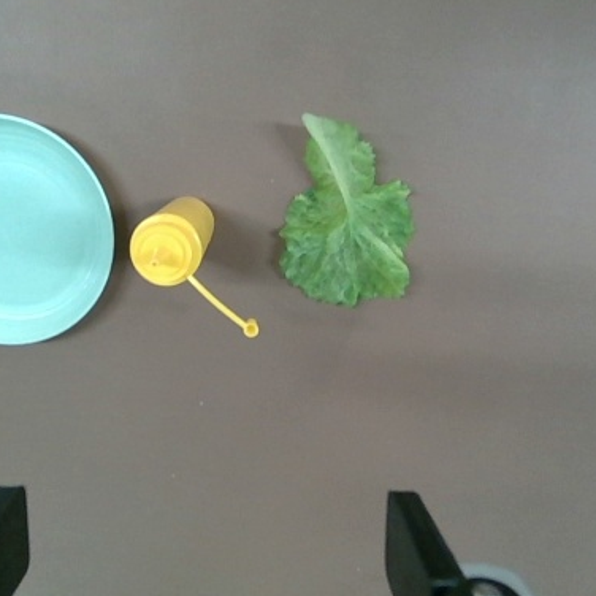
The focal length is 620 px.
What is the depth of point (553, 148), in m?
0.514
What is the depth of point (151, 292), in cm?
55.7
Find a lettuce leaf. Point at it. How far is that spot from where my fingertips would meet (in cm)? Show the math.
Where the fingertips would meet: at (212, 504), depth ~ 16.4 cm
Lettuce leaf: at (346, 221), depth ~ 51.3 cm
Forward = object depth - fingertip depth = 51.3 - 16.4 = 34.9 cm
Right of the fingertips ~ 8.9 cm
Down from the fingertips ~ -11.0 cm
Straight-line distance = sqrt(forward**2 + right**2 + down**2) = sqrt(34.9**2 + 8.9**2 + (-11.0)**2) = 37.7 cm
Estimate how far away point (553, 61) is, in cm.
49.8
